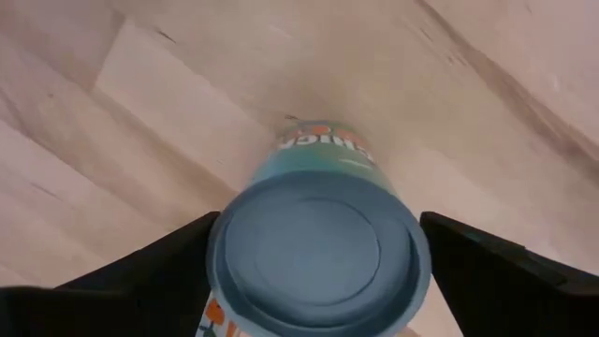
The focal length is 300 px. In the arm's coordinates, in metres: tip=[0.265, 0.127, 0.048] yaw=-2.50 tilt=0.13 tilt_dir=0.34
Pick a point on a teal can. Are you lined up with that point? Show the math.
Teal can: pixel (323, 247)
Spot straight below the gripper: (326, 222)
Offset right in the picture ≈ 0.000 m
Offset up in the picture ≈ 0.001 m
Picture right, in the arm's axes = (cos(yaw), sin(yaw)) = (cos(-2.50), sin(-2.50)) = (-0.801, -0.598)
Picture up, in the arm's axes = (-sin(yaw), cos(yaw)) = (0.598, -0.801)
Move = offset right · picture right + offset up · picture up = 0.000 · (-0.801, -0.598) + 0.001 · (0.598, -0.801) = (0.001, -0.001) m
New position = tip + move = (0.265, 0.127) + (0.001, -0.001) = (0.266, 0.126) m
Length of the move = √(0.001² + (-0.001)²) = 0.001 m
Lined up (within 0.02 m)? 0.001 < 0.02, so yes
